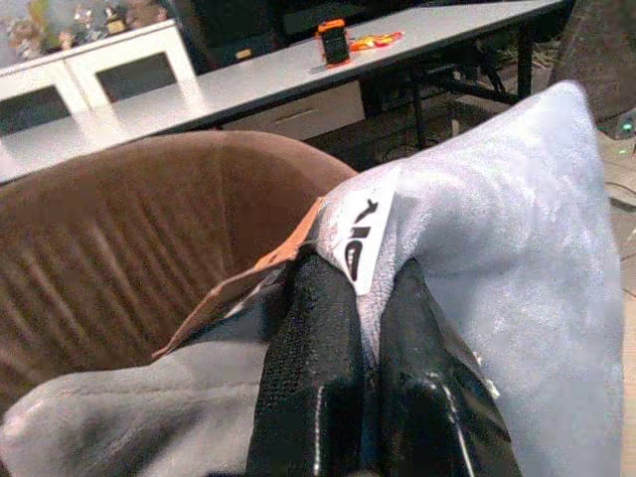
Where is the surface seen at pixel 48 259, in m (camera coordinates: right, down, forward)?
(-0.415, 0.027, 0.619)

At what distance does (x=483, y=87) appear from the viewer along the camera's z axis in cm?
117.5

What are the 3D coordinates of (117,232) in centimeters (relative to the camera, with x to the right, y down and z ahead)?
(-32.3, -1.6, 65.1)

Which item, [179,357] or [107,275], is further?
[107,275]

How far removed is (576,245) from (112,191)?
26.59 inches

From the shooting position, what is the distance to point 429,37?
0.903 metres

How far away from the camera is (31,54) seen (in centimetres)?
135.1

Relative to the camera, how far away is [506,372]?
0.117 meters

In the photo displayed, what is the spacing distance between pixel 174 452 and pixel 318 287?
42 mm

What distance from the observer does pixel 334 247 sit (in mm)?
78

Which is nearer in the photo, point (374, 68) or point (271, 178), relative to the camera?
point (271, 178)

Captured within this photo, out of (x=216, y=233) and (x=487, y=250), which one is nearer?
(x=487, y=250)

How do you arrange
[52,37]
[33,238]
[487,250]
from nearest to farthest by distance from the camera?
[487,250] < [33,238] < [52,37]

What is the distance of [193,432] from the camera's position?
0.262 ft

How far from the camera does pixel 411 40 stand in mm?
919

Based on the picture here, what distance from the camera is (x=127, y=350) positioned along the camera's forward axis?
2.193ft

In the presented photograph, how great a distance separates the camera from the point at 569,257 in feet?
0.446

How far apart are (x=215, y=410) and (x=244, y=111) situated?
783 mm

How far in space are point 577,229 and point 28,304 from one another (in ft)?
2.314

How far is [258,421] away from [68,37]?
66.06 inches

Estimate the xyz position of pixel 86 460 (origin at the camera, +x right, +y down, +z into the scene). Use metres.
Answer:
(-0.037, 0.035, 0.064)

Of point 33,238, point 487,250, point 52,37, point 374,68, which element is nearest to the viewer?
point 487,250

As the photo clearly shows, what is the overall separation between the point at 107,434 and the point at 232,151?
2.106 ft
